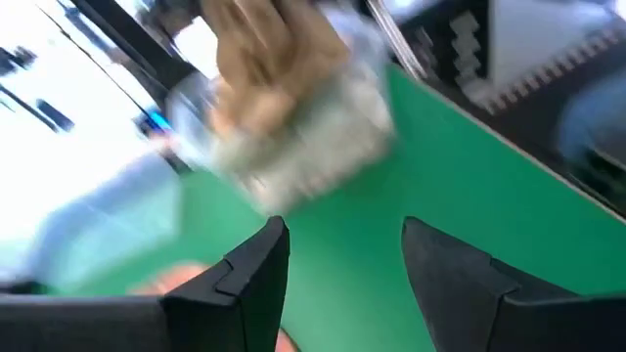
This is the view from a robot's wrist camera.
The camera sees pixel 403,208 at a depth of 37.4 cm.
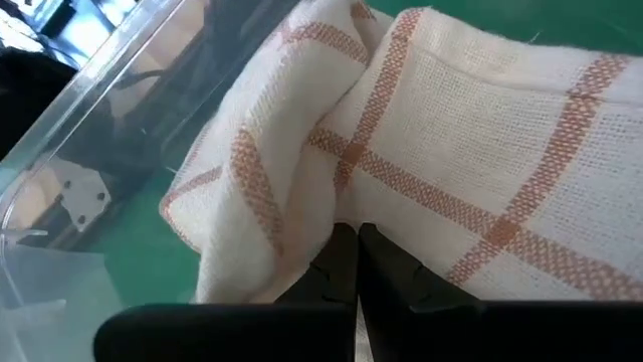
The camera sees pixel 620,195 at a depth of 8.0 cm.
